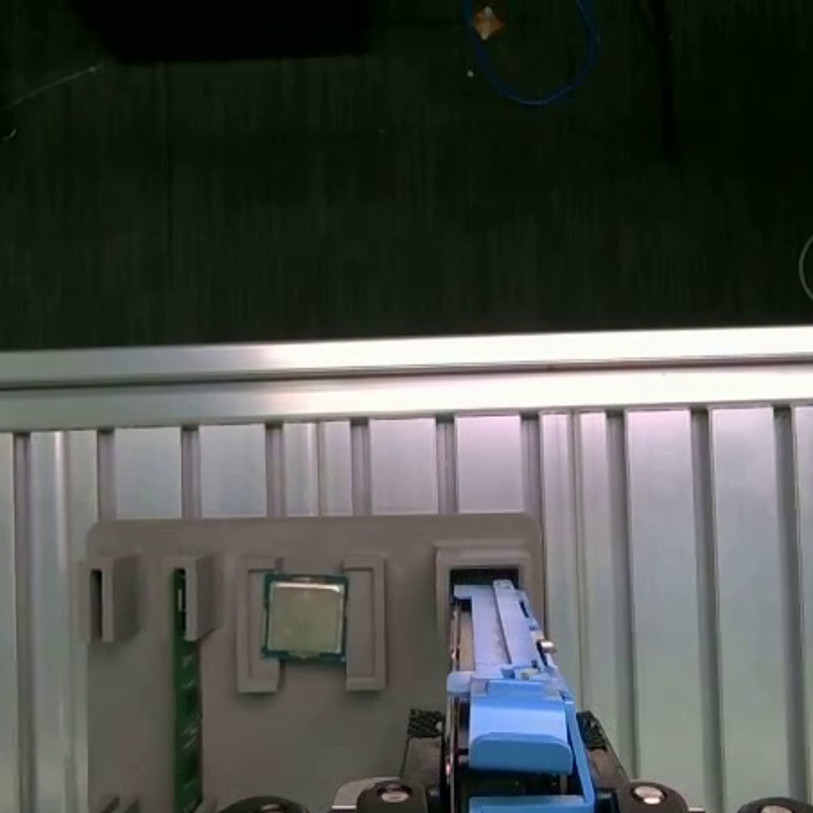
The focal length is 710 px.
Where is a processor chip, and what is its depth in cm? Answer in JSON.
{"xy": [304, 618], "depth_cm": 30.8}
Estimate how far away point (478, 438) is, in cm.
33.1
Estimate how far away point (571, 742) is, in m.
0.128
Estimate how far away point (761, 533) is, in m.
0.331
